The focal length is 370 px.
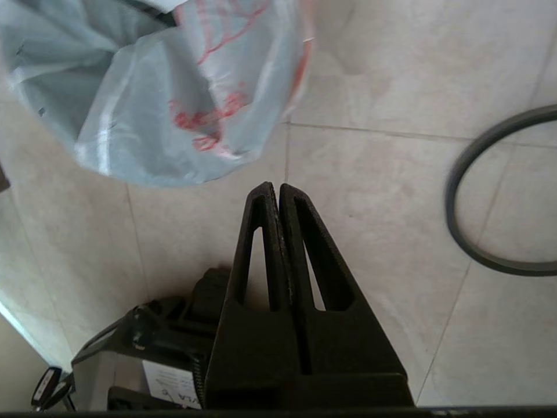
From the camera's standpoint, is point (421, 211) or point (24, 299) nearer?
point (421, 211)

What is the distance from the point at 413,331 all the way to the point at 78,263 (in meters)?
0.740

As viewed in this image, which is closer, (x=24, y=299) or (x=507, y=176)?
(x=507, y=176)

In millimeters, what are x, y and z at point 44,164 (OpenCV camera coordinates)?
(-470, -90, 717)

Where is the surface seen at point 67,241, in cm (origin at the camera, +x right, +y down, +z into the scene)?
(-48.1, 7.4, 81.9)

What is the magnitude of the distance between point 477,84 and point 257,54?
35.2 cm

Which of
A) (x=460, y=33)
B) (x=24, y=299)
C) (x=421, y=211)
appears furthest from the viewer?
(x=24, y=299)

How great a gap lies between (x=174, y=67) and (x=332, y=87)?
0.256 meters

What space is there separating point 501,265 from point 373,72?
1.149ft

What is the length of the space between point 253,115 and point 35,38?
217mm

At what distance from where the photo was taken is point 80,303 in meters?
0.932

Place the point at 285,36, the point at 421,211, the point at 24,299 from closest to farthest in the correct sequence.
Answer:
the point at 285,36, the point at 421,211, the point at 24,299

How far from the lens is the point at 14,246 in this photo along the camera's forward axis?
87.9cm

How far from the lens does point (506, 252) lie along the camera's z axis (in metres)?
0.592

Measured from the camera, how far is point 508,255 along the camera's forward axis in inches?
23.33

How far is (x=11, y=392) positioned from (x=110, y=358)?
2.980 feet

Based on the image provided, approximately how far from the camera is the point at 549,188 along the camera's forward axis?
529mm

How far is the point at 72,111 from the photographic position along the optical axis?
340 mm

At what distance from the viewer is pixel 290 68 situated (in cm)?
26.7

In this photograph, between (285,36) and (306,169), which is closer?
(285,36)

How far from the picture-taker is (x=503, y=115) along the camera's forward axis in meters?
0.494

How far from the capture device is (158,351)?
0.539 metres

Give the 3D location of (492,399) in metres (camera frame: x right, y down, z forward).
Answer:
(0.410, 0.368, 0.754)
